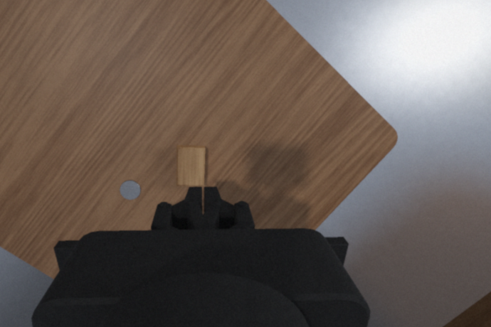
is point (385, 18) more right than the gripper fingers yep
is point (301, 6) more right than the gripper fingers yep
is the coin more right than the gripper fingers nope
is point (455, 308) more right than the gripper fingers yep
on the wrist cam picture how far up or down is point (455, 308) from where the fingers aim 0.180 m down
